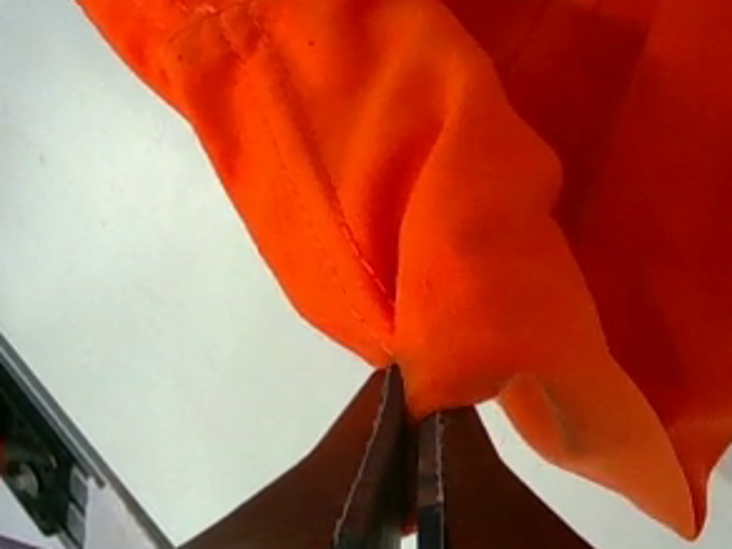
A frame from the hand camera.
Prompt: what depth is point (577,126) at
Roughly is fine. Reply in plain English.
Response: Relative to the camera, point (577,126) sits at a depth of 24cm.

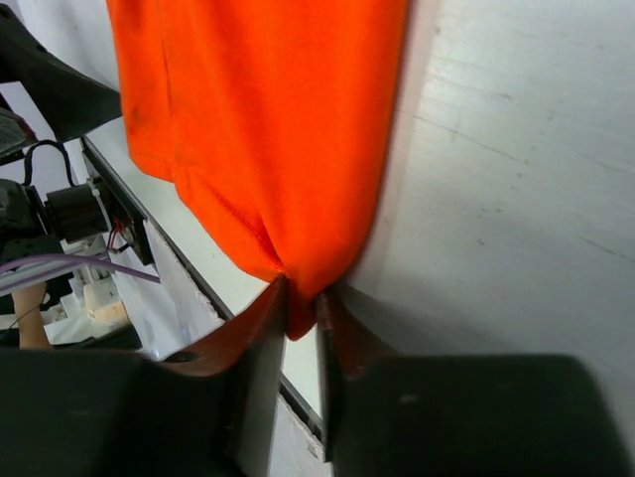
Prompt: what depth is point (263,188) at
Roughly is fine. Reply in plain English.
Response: Relative to the camera, point (263,188) sits at a depth of 13cm.

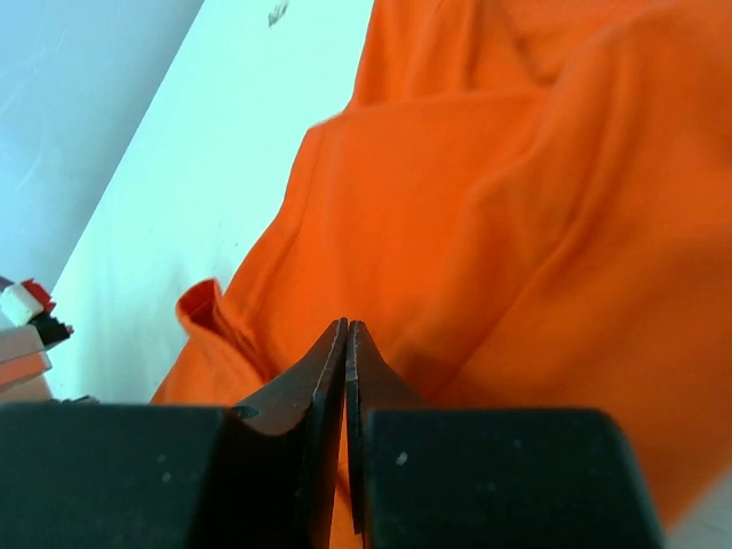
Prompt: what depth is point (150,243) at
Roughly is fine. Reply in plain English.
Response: Relative to the camera, point (150,243) sits at a depth of 41cm.

